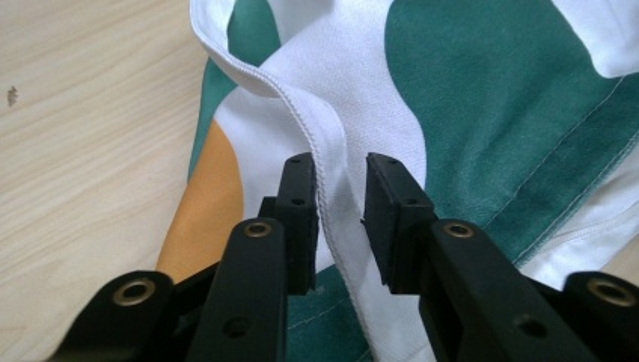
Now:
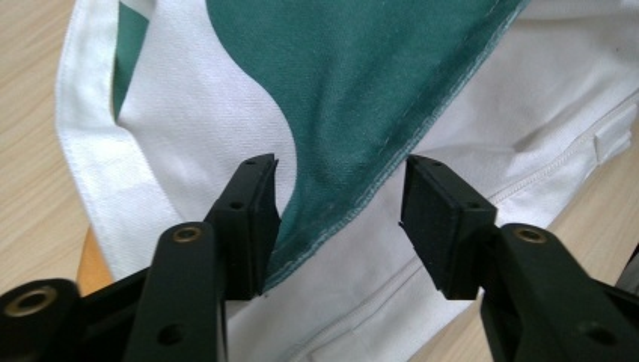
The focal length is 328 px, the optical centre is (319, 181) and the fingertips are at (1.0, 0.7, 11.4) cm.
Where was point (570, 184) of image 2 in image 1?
[620, 242]
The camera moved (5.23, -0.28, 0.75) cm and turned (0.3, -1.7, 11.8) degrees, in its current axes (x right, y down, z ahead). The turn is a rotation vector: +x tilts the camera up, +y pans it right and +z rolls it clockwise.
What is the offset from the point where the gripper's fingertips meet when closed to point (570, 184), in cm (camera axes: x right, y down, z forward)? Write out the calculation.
Same point in image 1: (620, 242)
Lens distortion: small
Without the rotation = (620, 242) rotated by (-0.3, 1.7, -11.8) degrees = (645, 180)
Shift in x = 645 - 570 = 75 px
Pixels from centre = 645 - 319 = 326 px
Depth = (focal length * move right - pixels from centre * move ahead) / shift = (328 * 5.23 - 326 * 0.75) / 75 = (1715.44 - 244.5) / 75 = 1470.94 / 75 = 19.6 cm
Right of the camera = (x - centre x) * depth / focal length = (570 - 319) * 19.6 / 328 = 15.0 cm
Down from the camera = (y - centre y) * depth / focal length = (184 - 181) * 19.6 / 328 = 0.2 cm
From the fingertips = (right, down, depth) - fingertips = (15.0, 0.2, 19.6) - (1.0, 0.7, 11.4) = (14.0, -0.5, 8.2) cm
Is that point where the fingertips would close? no
